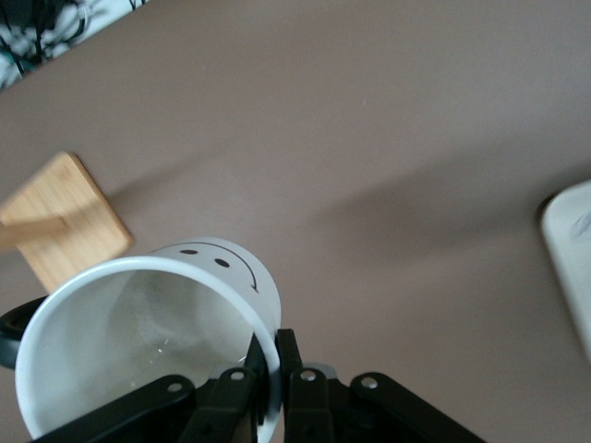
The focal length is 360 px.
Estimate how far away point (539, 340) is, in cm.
42.1
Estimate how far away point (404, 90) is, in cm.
41.5
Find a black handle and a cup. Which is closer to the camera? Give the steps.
Black handle: pixel (15, 320), depth ≈ 22.8 cm
Cup: pixel (179, 309), depth ≈ 20.5 cm
Comparison: 20.5 < 22.8
Closer: cup
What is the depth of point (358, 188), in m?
0.437
